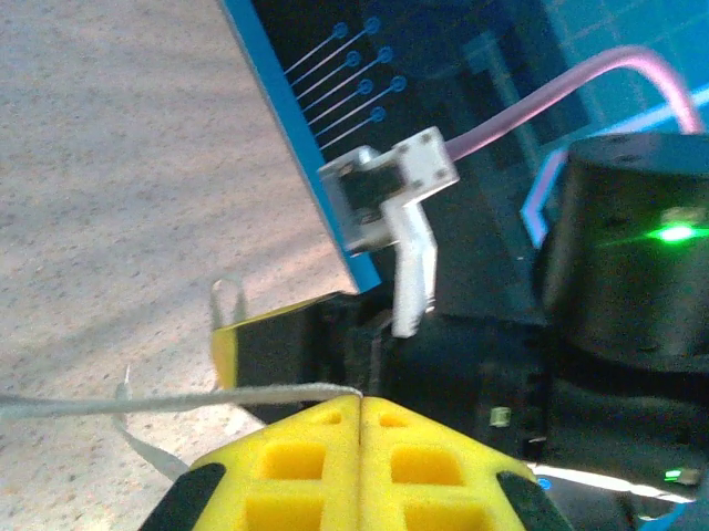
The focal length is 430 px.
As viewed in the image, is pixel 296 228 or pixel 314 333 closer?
pixel 314 333

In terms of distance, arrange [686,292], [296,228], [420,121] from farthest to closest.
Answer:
[420,121], [296,228], [686,292]

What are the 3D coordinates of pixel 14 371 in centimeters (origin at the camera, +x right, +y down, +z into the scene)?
(-19.1, 6.0, 24.0)

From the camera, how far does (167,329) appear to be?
12.65 inches

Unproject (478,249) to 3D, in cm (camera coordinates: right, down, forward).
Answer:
(15.1, -1.9, 52.7)

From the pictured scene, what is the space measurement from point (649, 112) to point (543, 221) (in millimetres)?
142

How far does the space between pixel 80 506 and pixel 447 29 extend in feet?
1.722

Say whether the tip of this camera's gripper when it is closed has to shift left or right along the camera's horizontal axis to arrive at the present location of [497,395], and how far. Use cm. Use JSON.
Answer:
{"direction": "right", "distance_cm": 4.9}

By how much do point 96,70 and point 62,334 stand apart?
0.707 feet

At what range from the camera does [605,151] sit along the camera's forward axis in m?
0.124

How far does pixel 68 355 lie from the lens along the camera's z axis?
0.263 metres

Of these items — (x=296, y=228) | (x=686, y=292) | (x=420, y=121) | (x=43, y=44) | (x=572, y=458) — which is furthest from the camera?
(x=420, y=121)

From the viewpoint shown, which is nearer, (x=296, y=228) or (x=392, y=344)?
(x=392, y=344)

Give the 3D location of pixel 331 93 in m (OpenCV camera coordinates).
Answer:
(-0.029, -0.221, 0.553)

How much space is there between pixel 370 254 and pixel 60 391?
16.03 inches

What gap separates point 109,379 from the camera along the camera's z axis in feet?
0.911

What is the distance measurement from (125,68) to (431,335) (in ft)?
1.175

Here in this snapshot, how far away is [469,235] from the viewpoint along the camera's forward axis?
0.527 metres

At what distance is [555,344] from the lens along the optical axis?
0.156m

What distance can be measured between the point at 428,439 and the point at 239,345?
0.428 ft

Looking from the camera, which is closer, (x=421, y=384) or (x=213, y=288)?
(x=421, y=384)

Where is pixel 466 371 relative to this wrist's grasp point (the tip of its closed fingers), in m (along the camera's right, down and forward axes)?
(0.039, 0.004, 0.061)

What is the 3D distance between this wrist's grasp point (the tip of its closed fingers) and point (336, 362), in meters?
0.084

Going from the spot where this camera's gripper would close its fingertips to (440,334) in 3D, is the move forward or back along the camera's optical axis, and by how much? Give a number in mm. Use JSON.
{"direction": "forward", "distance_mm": 74}

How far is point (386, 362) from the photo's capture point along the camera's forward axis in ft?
0.507

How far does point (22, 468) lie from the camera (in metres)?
0.230

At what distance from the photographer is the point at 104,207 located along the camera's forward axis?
1.024ft
